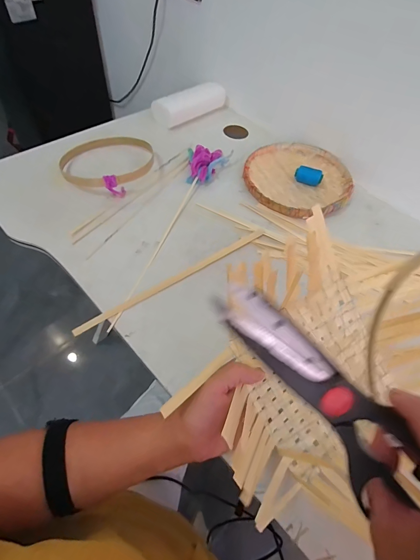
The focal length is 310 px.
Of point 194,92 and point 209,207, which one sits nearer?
point 209,207

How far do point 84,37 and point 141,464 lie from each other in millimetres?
1272

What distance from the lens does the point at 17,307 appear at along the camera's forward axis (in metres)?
1.25

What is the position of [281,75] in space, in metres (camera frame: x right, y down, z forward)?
(0.215, -0.610, 0.928)

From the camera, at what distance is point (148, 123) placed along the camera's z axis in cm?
70.5

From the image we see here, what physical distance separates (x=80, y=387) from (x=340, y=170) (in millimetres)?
1077

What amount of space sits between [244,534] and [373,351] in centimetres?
74.7

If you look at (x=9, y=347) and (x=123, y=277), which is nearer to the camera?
(x=123, y=277)

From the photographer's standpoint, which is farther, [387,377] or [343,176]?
[343,176]

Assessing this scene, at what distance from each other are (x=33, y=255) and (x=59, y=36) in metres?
0.81

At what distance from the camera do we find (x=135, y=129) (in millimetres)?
697

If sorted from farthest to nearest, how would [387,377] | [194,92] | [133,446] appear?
[194,92] > [387,377] > [133,446]

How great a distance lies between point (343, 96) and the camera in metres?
0.93

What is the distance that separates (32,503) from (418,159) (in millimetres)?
1132

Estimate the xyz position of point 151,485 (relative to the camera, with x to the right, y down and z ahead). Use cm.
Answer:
(-10.2, 35.5, 53.8)

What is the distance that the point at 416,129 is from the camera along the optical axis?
34.80 inches

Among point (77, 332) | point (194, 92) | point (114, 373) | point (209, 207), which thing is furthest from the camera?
point (114, 373)

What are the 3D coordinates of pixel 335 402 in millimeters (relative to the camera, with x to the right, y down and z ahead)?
(67, 65, 166)

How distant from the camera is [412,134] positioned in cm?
89.3

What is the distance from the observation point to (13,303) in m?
1.26

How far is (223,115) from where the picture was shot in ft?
2.49

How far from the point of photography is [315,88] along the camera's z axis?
0.94 metres

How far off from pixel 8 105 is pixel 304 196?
1.09m
